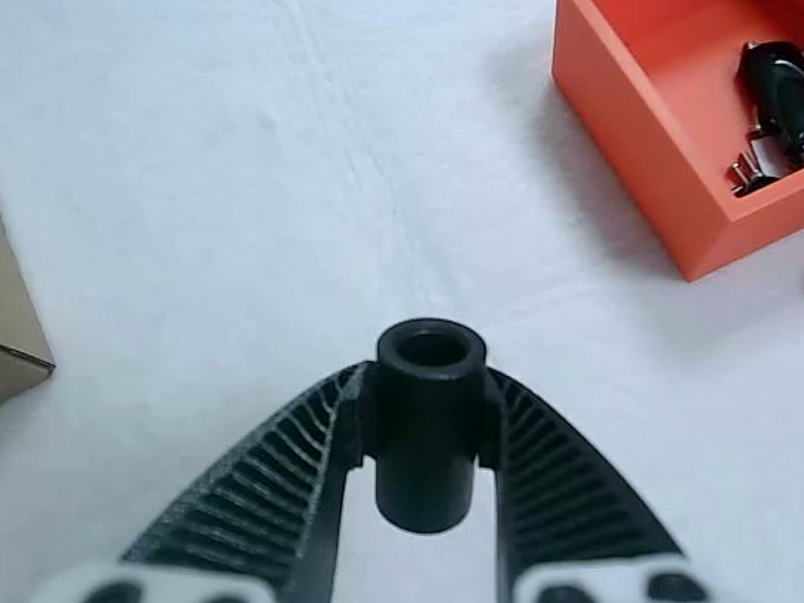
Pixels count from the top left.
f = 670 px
I'm curious how wide the smooth black cylindrical sleeve is. (Unit: mm) Digits only. Answer: 20
depth of the orange tray
(Unit: mm) Digits only. Answer: 219
Tell me the distance between the camera and the smooth black cylindrical sleeve. (Unit: mm) Digits only. Answer: 123
